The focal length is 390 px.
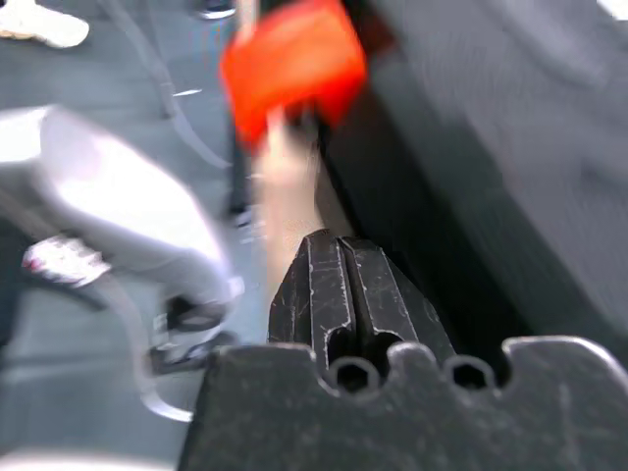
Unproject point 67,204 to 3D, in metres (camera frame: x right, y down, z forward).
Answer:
(-0.175, -0.021, 0.275)

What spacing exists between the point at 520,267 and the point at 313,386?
0.166 ft

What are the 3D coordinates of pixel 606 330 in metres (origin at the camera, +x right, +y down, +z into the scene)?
(0.051, 0.017, 0.066)

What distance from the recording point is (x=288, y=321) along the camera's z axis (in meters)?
0.064

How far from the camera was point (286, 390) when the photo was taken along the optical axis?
0.046 meters

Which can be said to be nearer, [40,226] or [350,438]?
[350,438]

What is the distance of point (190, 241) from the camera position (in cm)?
37.9

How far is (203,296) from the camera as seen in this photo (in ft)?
1.529

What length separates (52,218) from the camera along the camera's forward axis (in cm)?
28.1

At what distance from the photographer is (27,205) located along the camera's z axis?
0.894 ft

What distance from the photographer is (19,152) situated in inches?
10.16

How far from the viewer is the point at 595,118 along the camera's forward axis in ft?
0.296

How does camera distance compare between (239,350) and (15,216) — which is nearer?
(239,350)

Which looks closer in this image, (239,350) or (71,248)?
(239,350)

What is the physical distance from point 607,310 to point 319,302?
5.1cm

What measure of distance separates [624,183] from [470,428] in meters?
0.071
